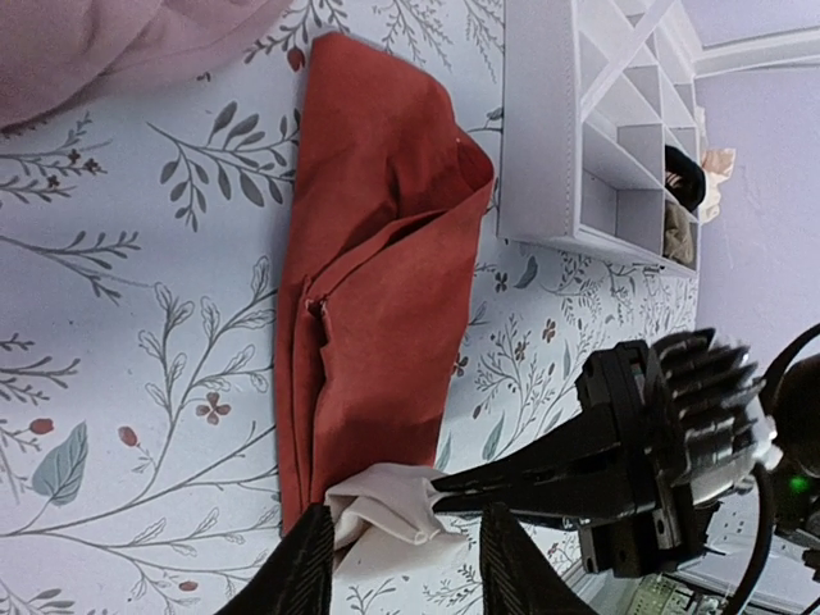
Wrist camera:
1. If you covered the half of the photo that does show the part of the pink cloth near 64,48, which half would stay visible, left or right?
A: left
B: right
B
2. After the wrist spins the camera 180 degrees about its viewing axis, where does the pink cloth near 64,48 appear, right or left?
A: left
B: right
B
